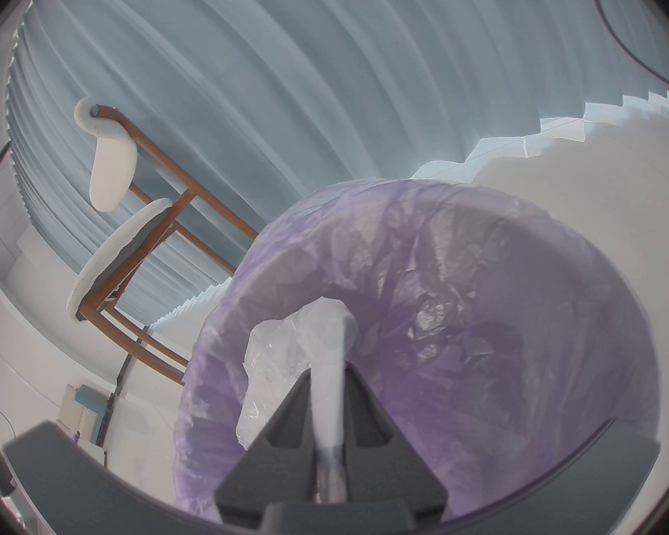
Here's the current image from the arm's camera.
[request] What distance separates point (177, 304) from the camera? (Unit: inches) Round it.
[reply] 54 in
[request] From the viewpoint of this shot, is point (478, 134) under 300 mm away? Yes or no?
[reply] no
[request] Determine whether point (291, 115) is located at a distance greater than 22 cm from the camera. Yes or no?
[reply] yes
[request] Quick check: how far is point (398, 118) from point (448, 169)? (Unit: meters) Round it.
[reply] 0.20 m
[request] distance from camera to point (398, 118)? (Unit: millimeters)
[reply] 450 mm
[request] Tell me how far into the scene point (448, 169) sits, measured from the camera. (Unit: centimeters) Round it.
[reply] 49 cm
